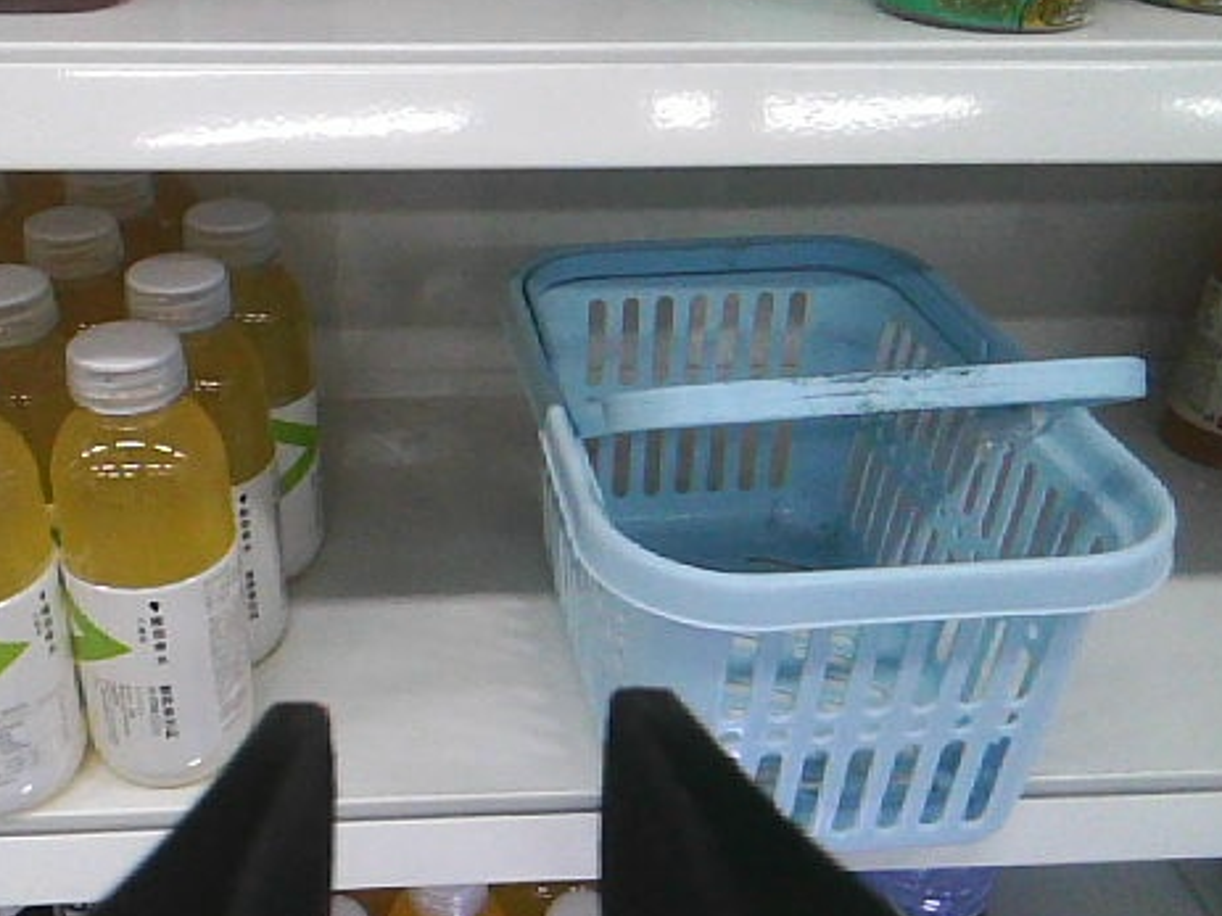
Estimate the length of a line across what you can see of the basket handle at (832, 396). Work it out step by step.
True size ~ 17.6 cm
Endpoints: (580, 413), (1144, 377)
Size in pixels = sqrt((1144 - 580)**2 + (413 - 377)**2) = 565 px
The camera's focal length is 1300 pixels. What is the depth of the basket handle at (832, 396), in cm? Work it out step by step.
Depth = focal length * true size / size in pixels = 1300 * 17.6 / 565 = 40.5 cm
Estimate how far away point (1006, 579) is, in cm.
39.9
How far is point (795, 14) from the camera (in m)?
0.408
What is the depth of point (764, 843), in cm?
8.9
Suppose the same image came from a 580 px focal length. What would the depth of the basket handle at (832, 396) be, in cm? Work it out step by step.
Depth = focal length * true size / size in pixels = 580 * 17.6 / 565 = 18.1 cm
